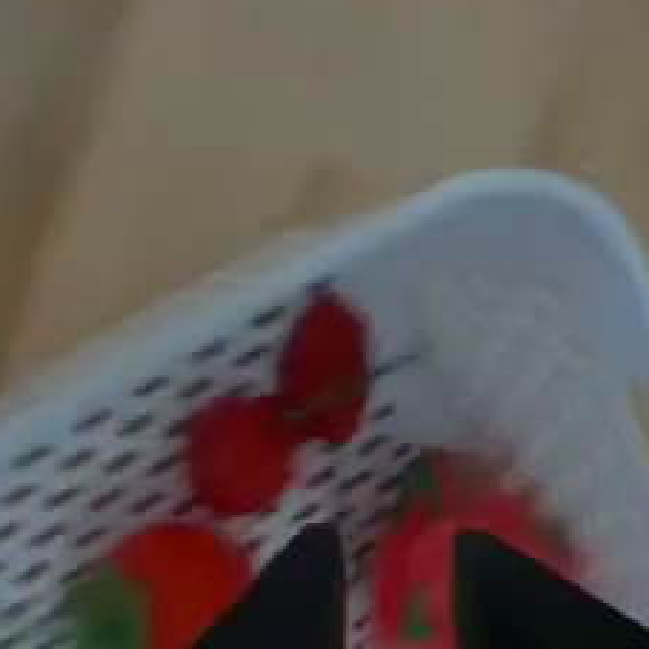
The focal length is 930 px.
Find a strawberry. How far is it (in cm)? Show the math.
Location: (321, 375)
Endpoints: (278, 367), (370, 367)
Size in the image = 370 − 278 = 92 px
Actual size ≈ 2.0 cm
Depth = focal length × actual size / size in the image = 930 × 2.0 / 92 = 20.2 cm
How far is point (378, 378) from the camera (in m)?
0.208
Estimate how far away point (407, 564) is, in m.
0.189
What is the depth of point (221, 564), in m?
0.183
